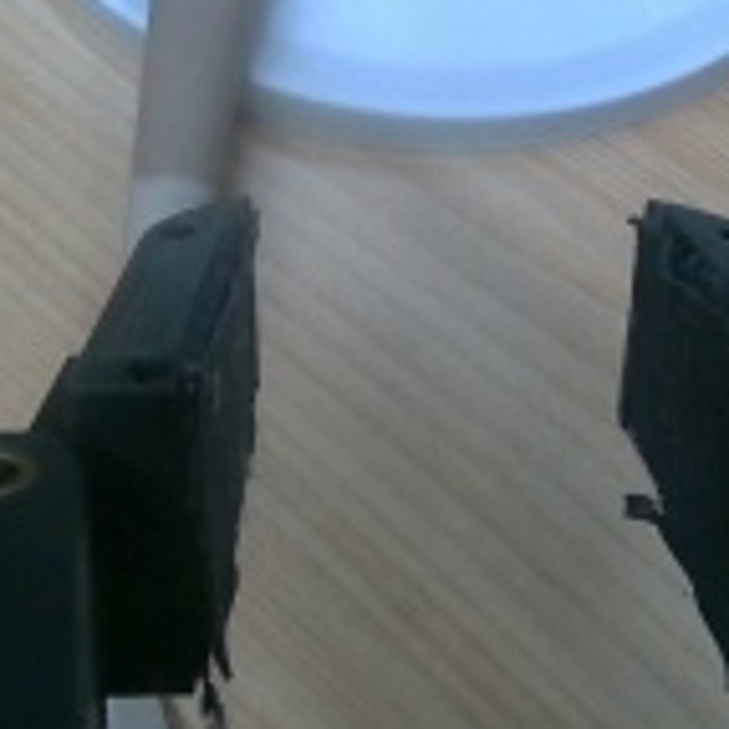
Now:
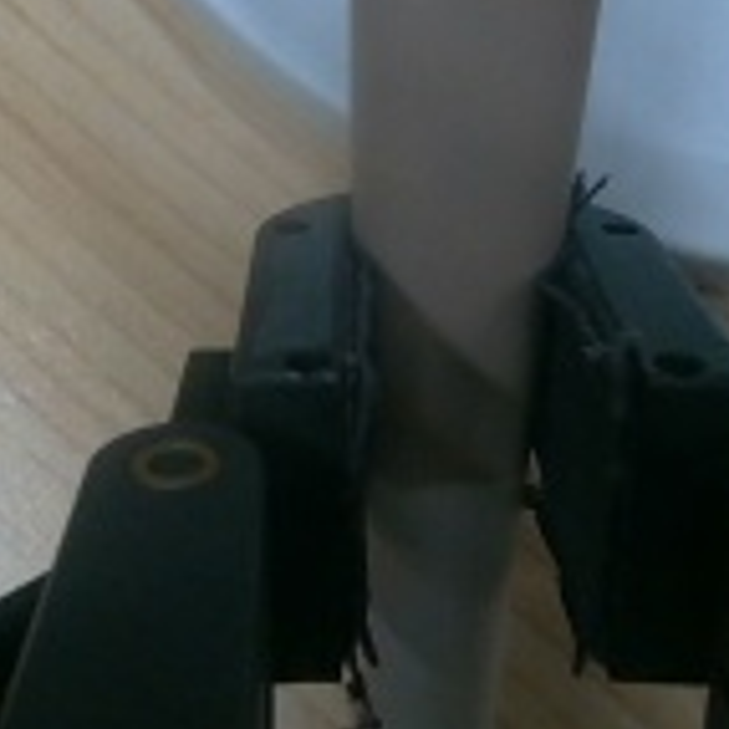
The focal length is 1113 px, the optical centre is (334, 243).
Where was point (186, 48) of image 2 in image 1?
[61, 11]
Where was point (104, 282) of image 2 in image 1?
[1, 143]
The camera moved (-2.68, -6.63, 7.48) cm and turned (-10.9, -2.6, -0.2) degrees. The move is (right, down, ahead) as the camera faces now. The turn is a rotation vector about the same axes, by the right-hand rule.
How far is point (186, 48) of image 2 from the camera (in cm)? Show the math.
Same point in image 1: (61, 11)
Lens distortion: small
Corrected for the turn = (61, 11) rotated by (10.9, 2.6, 0.2) degrees = (101, -219)
Disparity in y = -219 - 48 = -267 px
Pixels from centre = -219 - 243 = -462 px
Depth = (focal length * move down - pixels from centre * move ahead) / disparity = (1113 * (-6.63) - (-462) * 7.48) / (-267) = (-7379.19 - (-3455.76)) / (-267) = -3923.43 / (-267) = 14.7 cm
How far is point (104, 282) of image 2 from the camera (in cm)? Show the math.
Same point in image 1: (1, 143)
Lens distortion: small
Corrected for the turn = (1, 143) rotated by (10.9, 2.6, 0.2) degrees = (45, -75)
Disparity in y = -75 - 282 = -357 px
Pixels from centre = -75 - 243 = -318 px
Depth = (focal length * move down - pixels from centre * move ahead) / disparity = (1113 * (-6.63) - (-318) * 7.48) / (-357) = (-7379.19 - (-2378.64)) / (-357) = -5000.55 / (-357) = 14.0 cm
